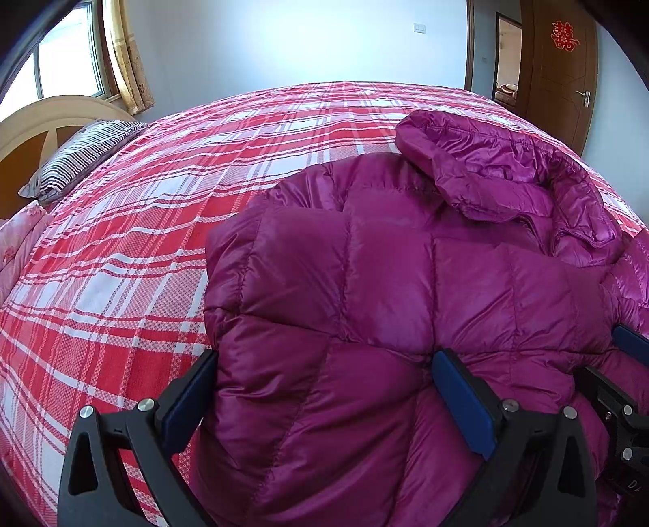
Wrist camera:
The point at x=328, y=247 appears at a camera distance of 12.4 cm.
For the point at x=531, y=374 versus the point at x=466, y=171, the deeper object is the point at x=466, y=171.
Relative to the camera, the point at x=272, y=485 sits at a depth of 6.1 cm.
